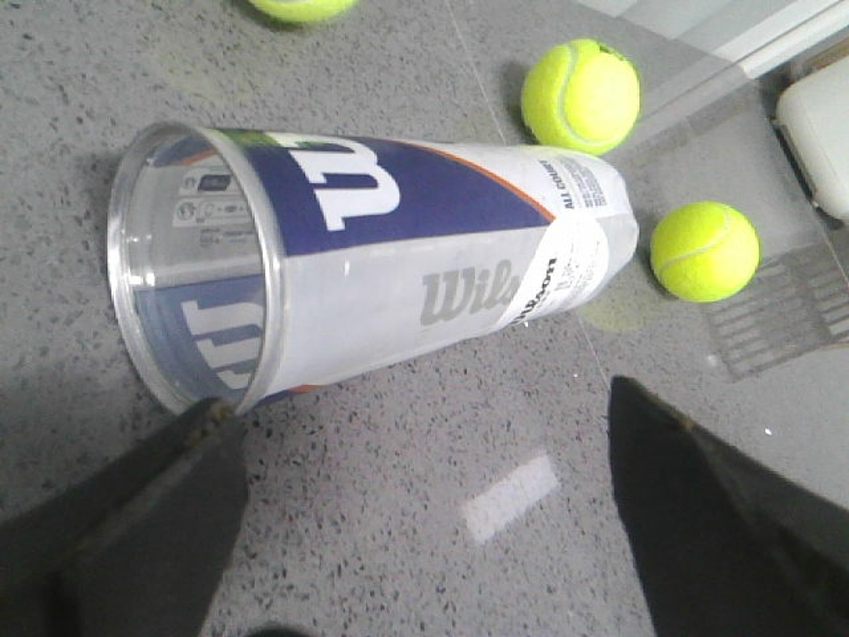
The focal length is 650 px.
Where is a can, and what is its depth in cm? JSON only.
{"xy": [284, 262], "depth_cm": 13.9}
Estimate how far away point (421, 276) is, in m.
0.174
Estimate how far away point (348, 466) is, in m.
0.220
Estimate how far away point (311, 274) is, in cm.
14.4
